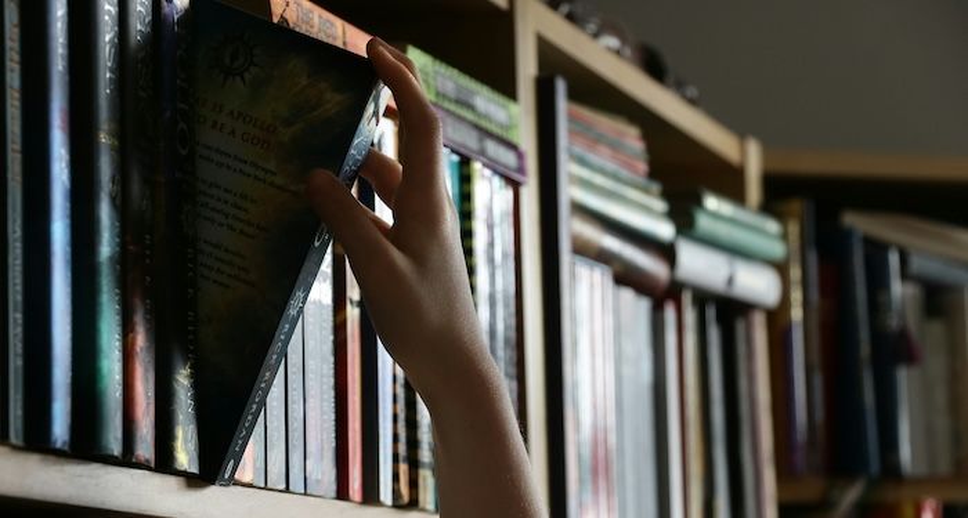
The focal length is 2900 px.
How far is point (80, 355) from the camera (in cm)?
146.8
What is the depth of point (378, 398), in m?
1.785
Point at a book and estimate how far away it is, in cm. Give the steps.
Pixel: (347, 380)
Edge pixels: (339, 250), (350, 499)
Apparent span = √((350 − 339)² + (499 − 250)²) = 249 px
Actual span ≈ 15.0 cm
Depth = focal length × actual span ÷ apparent span = 2900 × 15.0 ÷ 249 = 174.7 cm
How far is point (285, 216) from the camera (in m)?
1.567
